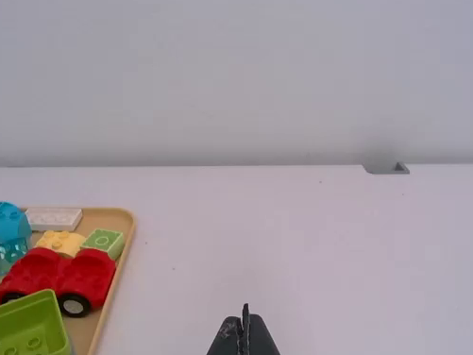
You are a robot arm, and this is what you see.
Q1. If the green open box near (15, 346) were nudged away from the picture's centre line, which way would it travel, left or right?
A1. left

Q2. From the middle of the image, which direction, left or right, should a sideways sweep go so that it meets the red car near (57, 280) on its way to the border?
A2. left

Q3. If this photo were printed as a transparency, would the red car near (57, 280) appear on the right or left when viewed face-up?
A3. left

